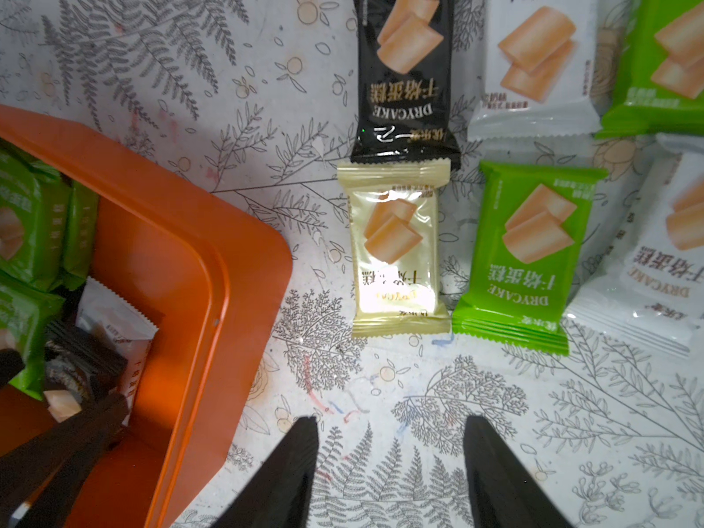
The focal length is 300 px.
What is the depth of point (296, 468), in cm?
7.5
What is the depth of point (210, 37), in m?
0.163
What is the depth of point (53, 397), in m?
0.187
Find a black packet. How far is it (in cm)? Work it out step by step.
Position in the image: (405, 101)
Opposite edges: (358, 84), (450, 84)
Span in pixels = 450 - 358 = 92 px
Physical span ~ 4.1 cm
Depth = focal length * physical span / span in pixels = 300 * 4.1 / 92 = 13.4 cm
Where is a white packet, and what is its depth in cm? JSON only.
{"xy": [540, 42], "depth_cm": 12.1}
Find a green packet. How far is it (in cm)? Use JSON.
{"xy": [537, 200], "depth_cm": 13.1}
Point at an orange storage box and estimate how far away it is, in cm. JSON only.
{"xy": [211, 251], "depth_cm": 12.1}
